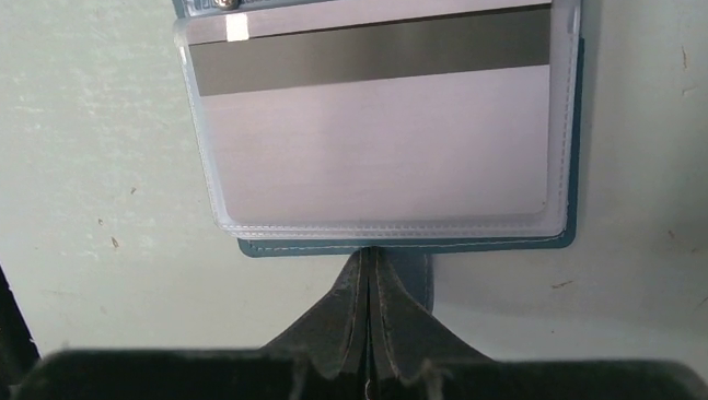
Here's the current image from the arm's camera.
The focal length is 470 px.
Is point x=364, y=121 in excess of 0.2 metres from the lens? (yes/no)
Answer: no
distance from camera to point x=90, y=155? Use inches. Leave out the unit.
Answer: 6
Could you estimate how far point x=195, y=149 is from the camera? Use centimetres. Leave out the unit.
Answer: 15
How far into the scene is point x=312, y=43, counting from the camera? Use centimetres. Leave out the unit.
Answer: 11
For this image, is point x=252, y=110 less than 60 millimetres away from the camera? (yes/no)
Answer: no
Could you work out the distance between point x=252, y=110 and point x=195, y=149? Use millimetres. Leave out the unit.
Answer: 36
